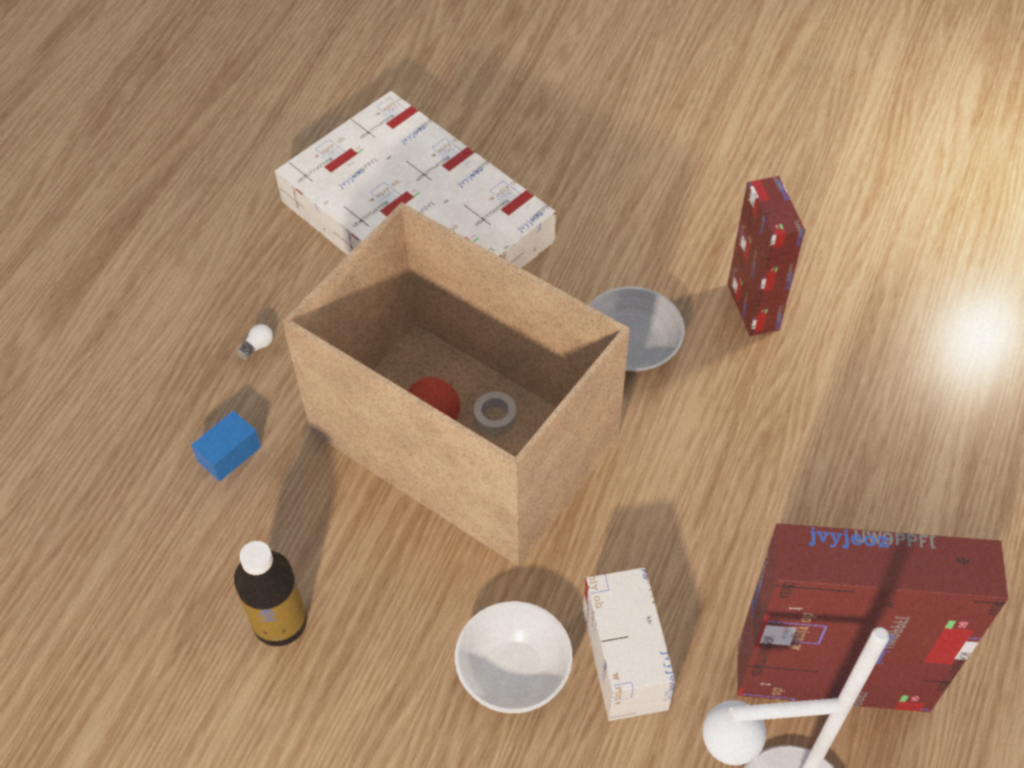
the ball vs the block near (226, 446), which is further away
the block
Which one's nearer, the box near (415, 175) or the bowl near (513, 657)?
the bowl
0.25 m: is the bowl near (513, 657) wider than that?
no
